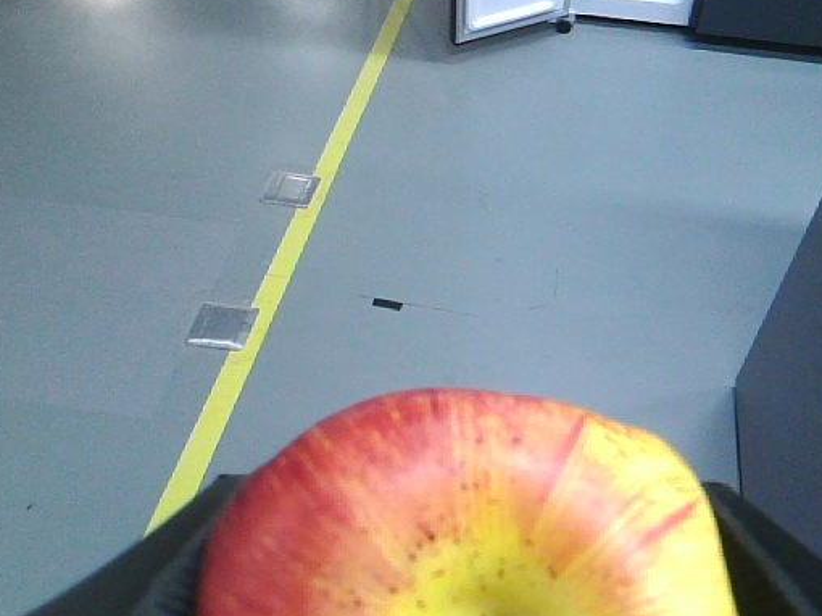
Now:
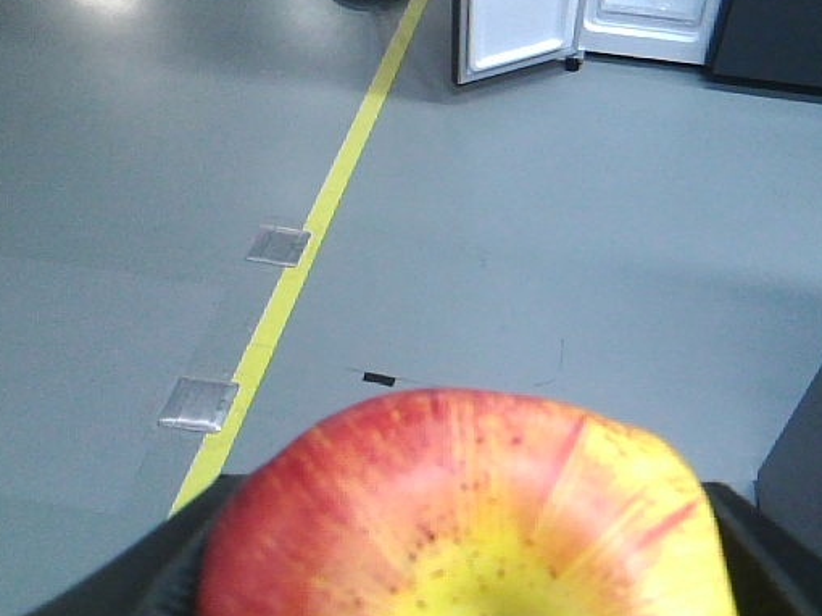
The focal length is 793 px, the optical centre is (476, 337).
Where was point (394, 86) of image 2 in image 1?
[395, 46]
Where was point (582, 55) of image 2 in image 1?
[573, 18]
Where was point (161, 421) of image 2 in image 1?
[188, 341]
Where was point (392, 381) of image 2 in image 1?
[399, 305]
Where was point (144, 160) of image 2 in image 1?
[160, 114]
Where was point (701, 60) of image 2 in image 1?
[686, 21]
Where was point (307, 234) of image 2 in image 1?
[316, 179]
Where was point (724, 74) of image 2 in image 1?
[707, 34]
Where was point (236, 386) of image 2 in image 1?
[255, 310]
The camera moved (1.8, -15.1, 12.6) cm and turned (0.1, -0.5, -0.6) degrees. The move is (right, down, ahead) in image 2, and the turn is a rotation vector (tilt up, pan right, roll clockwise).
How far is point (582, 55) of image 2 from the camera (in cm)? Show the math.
Same point in image 1: (573, 18)
Lens distortion: small
With the camera's turn undone = (573, 18) rotated by (-0.1, 0.5, 0.6) degrees = (583, 20)
Disparity in y = 20 - 55 = -35 px
Pixels from centre = 20 - 337 = -317 px
Depth = (focal length * move down - pixels from centre * move ahead) / disparity = (793 * (-15.1) - (-317) * 12.6) / (-35) = (-11974.3 - (-3994.2)) / (-35) = -7980.1 / (-35) = 228.0 cm
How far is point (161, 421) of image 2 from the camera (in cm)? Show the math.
Same point in image 1: (188, 341)
Lens distortion: small
With the camera's turn undone = (188, 341) rotated by (-0.1, 0.5, 0.6) degrees = (196, 339)
Disparity in y = 339 - 421 = -82 px
Pixels from centre = 339 - 337 = 2 px
Depth = (focal length * move down - pixels from centre * move ahead) / disparity = (793 * (-15.1) - 2 * 12.6) / (-82) = (-11974.3 - 25.2) / (-82) = -11999.5 / (-82) = 146.3 cm
